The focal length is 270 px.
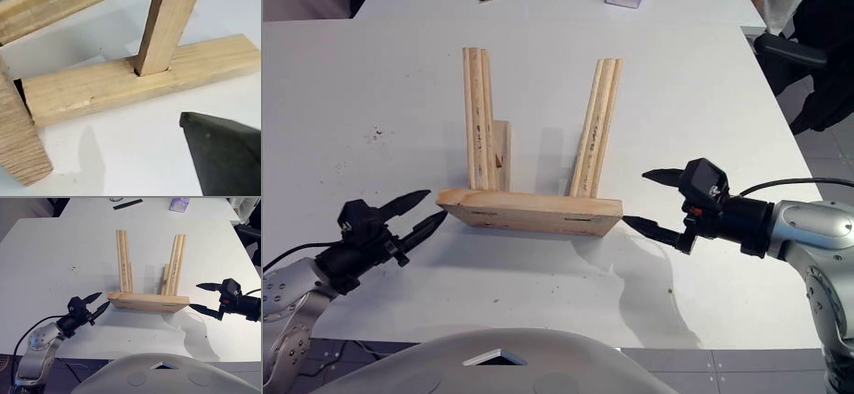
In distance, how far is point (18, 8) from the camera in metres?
0.10

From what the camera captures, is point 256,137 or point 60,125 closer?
point 256,137

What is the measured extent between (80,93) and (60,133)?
0.118 ft

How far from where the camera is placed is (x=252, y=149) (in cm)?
7.1

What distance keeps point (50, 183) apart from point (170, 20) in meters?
0.14

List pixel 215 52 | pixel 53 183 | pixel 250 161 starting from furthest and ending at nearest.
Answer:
1. pixel 215 52
2. pixel 53 183
3. pixel 250 161

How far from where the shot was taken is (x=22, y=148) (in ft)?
0.46

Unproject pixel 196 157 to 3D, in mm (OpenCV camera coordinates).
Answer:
(23, 21, 98)

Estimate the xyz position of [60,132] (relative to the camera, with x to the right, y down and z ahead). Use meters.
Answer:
(-0.055, 0.027, 0.202)

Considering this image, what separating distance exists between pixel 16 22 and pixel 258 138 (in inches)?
3.72

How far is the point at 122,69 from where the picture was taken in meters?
0.22

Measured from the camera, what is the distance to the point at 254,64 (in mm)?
255

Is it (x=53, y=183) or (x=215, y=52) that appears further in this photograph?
(x=215, y=52)

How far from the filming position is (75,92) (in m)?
0.20

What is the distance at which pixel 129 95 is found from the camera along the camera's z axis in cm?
21.2

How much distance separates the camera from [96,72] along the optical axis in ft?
0.71

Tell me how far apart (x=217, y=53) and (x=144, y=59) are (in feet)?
0.27

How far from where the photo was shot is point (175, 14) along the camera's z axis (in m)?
0.17

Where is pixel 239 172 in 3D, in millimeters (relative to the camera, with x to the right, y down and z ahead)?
(27, 19, 73)

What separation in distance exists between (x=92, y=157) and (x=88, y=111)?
0.118ft

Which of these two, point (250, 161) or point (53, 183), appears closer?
point (250, 161)

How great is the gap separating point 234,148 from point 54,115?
0.481 ft

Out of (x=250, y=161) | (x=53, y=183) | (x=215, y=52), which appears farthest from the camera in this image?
(x=215, y=52)
